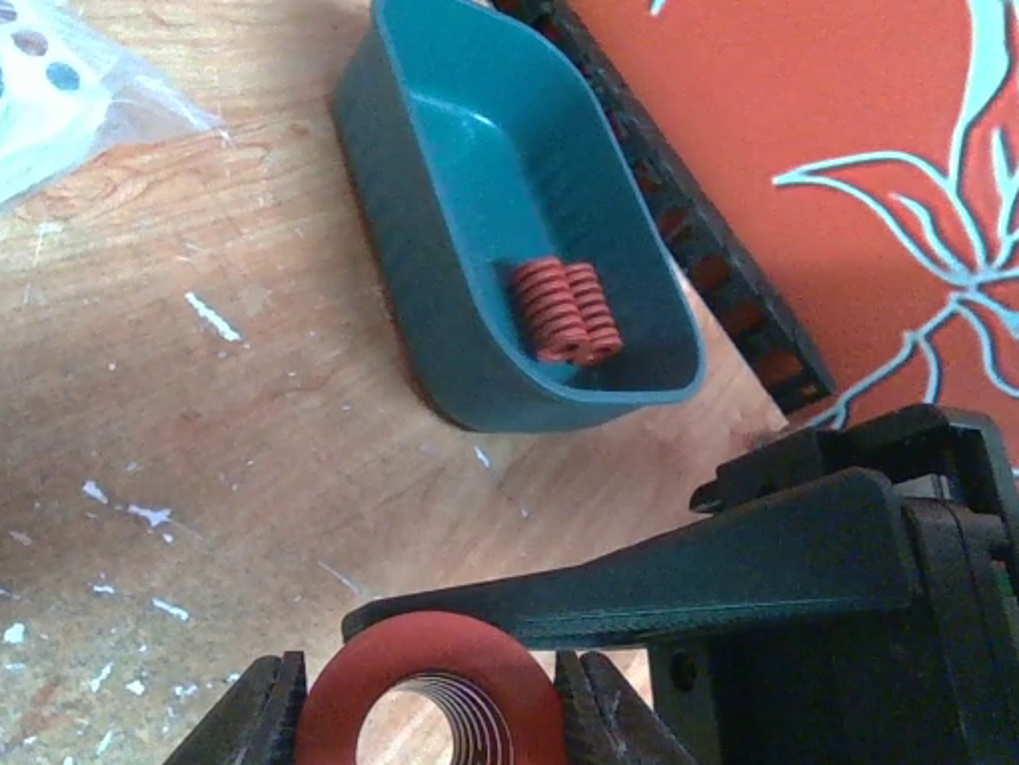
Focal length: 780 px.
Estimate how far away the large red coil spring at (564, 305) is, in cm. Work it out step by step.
Physical span ≈ 6.1 cm
Endpoints: (548, 257), (584, 364)
Span in pixels = sqrt((584 - 548)^2 + (364 - 257)^2) = 113 px
Distance = focal length * physical span / span in pixels = 780 * 6.1 / 113 = 42.1 cm
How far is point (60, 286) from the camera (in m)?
0.283
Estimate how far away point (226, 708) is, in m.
0.076
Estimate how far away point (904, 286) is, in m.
0.582
